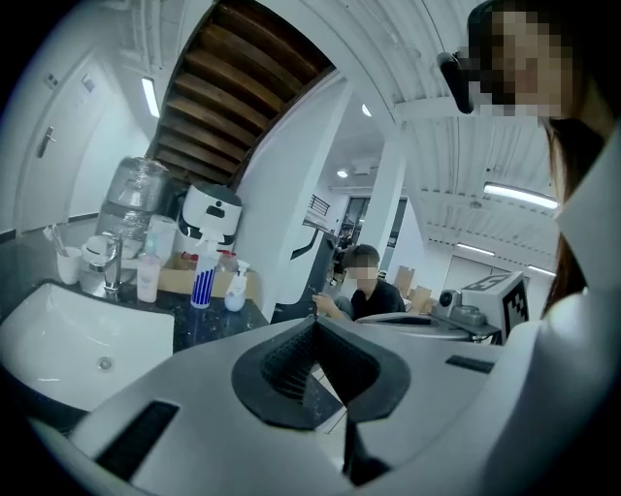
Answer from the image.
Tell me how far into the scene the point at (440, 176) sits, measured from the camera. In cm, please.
184

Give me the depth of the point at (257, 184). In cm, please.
153

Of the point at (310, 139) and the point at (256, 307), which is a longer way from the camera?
point at (310, 139)

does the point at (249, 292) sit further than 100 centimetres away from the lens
No.

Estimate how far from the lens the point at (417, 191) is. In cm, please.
230

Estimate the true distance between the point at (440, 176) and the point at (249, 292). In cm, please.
307

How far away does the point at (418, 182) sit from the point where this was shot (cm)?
215

